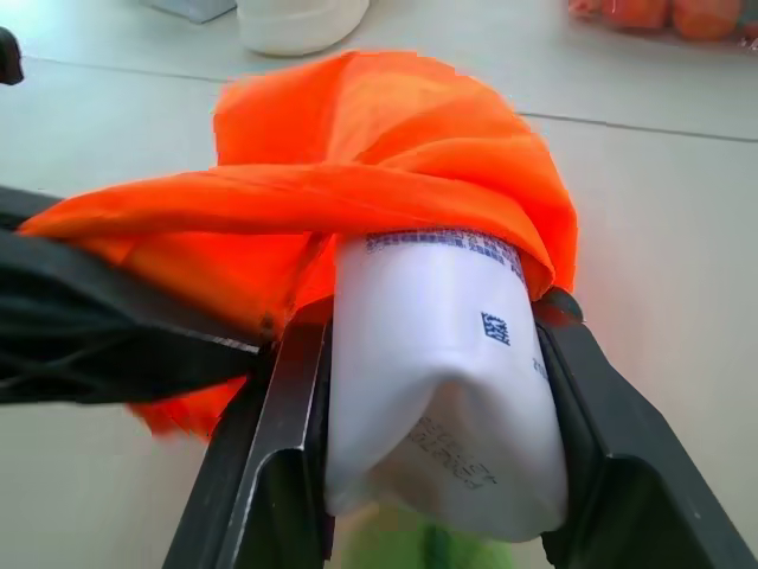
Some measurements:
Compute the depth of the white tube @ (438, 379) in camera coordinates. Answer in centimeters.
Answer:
5.5
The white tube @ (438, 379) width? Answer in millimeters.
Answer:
29
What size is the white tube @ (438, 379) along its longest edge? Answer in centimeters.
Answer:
4.2
